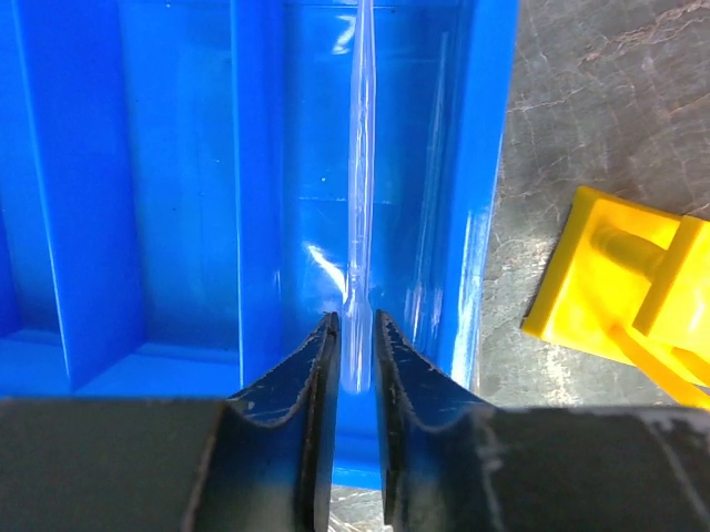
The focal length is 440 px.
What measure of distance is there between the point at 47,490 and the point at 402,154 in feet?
0.650

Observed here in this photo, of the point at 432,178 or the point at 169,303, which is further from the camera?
the point at 169,303

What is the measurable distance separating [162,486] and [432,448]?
27mm

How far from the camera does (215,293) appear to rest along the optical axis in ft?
0.792

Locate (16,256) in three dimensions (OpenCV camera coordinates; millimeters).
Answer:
(-199, -6, 248)

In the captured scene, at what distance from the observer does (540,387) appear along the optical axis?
0.237 meters

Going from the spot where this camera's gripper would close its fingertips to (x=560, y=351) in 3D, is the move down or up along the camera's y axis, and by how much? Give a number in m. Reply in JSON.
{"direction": "down", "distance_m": 0.025}

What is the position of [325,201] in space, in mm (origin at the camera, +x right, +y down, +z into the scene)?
(-18, -34, 221)

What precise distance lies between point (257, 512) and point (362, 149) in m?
0.186

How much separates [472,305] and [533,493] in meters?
0.116

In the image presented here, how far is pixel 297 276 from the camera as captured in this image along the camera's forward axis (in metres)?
0.233

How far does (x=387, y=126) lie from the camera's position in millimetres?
208

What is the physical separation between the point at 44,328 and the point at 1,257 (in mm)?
47

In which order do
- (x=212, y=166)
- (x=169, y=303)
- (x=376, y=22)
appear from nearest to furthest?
(x=376, y=22), (x=212, y=166), (x=169, y=303)

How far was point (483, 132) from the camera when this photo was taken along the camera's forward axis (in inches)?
5.10

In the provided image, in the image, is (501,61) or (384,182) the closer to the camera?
(501,61)

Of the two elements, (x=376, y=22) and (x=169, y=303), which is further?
(x=169, y=303)

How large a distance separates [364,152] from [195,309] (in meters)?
0.129

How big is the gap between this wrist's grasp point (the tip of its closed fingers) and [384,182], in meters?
0.091

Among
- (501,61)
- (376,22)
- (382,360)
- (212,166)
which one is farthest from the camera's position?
(212,166)

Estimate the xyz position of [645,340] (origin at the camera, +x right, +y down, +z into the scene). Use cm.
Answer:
(13.5, 3.5, 20.5)

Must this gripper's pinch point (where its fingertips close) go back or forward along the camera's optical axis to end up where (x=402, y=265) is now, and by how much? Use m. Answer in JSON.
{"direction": "forward", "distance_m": 0.075}

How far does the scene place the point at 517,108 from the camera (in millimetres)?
203

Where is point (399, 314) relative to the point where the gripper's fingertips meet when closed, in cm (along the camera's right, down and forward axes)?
(2.2, 0.5, 8.2)

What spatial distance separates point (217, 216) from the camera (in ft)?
0.756

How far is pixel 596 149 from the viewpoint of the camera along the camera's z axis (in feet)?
0.666

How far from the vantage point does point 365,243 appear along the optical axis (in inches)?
8.78
